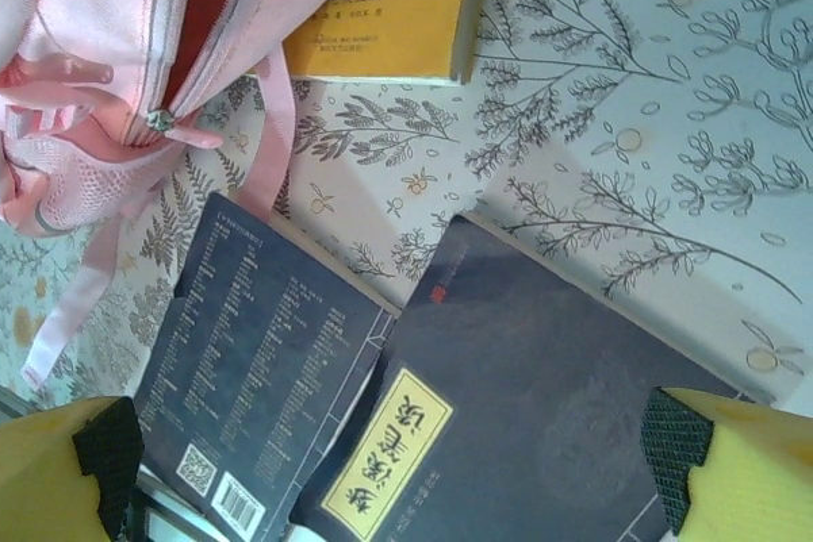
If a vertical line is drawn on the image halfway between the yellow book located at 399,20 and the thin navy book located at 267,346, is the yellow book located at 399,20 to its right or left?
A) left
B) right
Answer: B) right
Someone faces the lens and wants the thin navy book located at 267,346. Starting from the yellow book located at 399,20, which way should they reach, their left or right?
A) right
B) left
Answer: A) right
